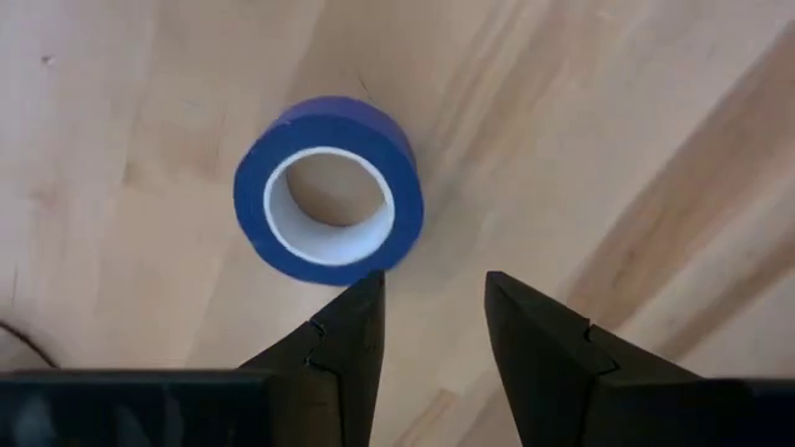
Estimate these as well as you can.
**Question:** Measured only along the gripper's pointing direction, how far away from the fingertips is the blue tape roll at (324, 253), in meters? Answer in JSON.
**Answer:** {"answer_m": 0.031}

**Question:** From the wrist camera, does the blue tape roll at (324, 253) show up left or right of the gripper? Answer in JSON.
**Answer:** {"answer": "left"}

